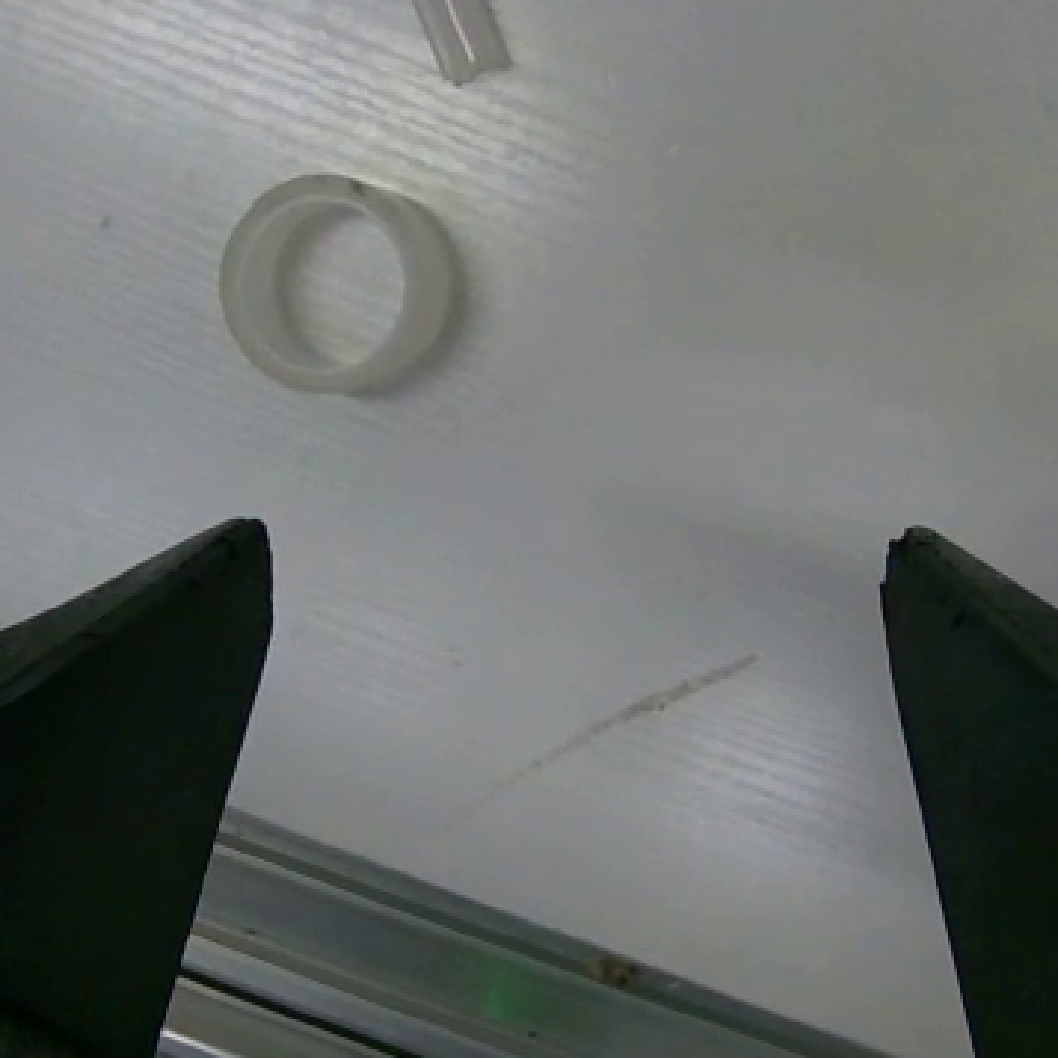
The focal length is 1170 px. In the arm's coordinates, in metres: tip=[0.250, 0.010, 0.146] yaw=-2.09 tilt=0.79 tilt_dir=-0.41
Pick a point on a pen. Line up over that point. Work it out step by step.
Pen: at (457, 22)
Going straight down, the gripper lands at: (655, 431)
Gap right in the picture ≈ -0.047 m
Gap up in the picture ≈ 0.096 m
Picture right, in the arm's axes = (cos(yaw), sin(yaw)) = (cos(-2.09), sin(-2.09)) = (-0.496, -0.868)
Picture up, in the arm's axes = (-sin(yaw), cos(yaw)) = (0.868, -0.496)
Move = gap right × picture right + gap up × picture up = -0.047 × (-0.496, -0.868) + 0.096 × (0.868, -0.496) = (0.107, -0.007) m
Goal = tip + move = (0.250, 0.010) + (0.107, -0.007) = (0.357, 0.003) m
Length of the move = √(0.107² + (-0.007)²) = 0.107 m
Lined up before moving (within 0.02 m)? 0.107 ≥ 0.02, so no
